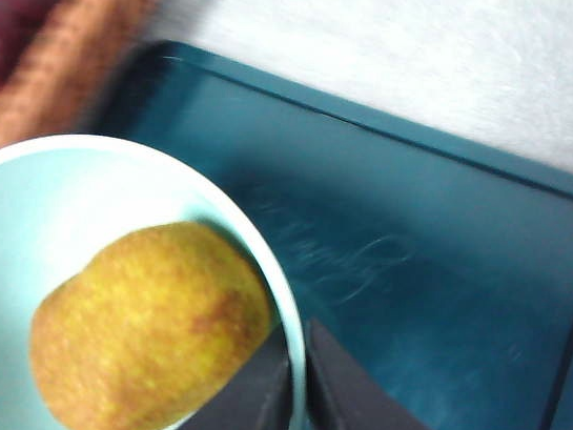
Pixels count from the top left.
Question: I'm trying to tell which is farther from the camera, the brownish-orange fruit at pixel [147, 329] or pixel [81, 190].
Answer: pixel [81, 190]

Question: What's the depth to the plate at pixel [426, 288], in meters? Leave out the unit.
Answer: 0.214

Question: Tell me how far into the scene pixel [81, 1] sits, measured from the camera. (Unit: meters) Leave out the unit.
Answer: 0.208

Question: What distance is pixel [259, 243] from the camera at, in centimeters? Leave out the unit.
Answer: 10.5

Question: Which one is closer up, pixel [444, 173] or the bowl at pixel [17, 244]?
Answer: bowl at pixel [17, 244]

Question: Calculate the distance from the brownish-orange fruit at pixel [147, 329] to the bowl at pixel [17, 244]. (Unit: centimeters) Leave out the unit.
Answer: 6.6

